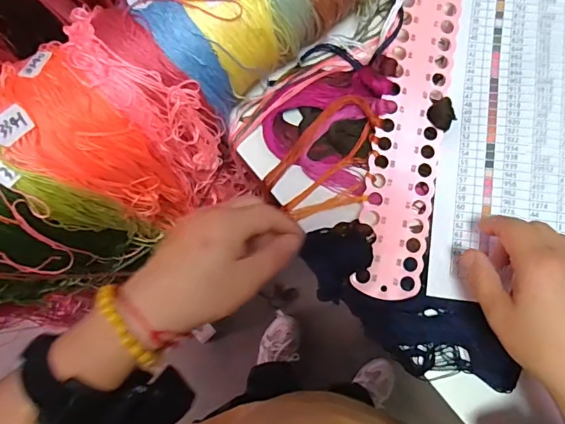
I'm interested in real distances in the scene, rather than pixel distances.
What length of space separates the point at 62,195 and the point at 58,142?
0.037 m

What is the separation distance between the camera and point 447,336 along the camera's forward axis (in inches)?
13.89

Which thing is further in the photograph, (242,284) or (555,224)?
(555,224)

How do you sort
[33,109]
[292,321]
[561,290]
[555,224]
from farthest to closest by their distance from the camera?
[292,321], [555,224], [33,109], [561,290]

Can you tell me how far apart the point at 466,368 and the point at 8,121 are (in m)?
0.366

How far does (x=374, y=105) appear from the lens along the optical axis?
379 mm

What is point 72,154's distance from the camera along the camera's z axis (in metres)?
0.320

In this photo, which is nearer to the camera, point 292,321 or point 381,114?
point 381,114

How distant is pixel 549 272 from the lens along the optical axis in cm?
26.4

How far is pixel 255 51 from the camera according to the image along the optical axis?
0.347 meters

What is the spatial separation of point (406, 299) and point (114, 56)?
277mm

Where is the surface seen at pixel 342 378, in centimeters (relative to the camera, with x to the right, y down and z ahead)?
(16.1, 43.9, 121.3)

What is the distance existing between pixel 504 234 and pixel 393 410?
101.6 centimetres

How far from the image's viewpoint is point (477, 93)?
1.277 ft

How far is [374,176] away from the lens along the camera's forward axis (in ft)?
1.231

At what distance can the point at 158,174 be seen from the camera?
377 mm

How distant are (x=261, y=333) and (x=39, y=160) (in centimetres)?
109.2

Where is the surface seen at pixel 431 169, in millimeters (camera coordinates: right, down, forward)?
(125, -35, 376)

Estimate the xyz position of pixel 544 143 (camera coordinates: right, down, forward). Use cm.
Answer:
(21.7, -5.7, 36.7)

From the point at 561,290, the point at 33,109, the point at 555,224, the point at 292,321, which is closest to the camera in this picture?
the point at 561,290

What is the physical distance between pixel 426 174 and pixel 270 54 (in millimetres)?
159

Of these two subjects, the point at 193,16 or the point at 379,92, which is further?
the point at 379,92

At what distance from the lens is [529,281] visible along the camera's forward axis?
0.271 metres
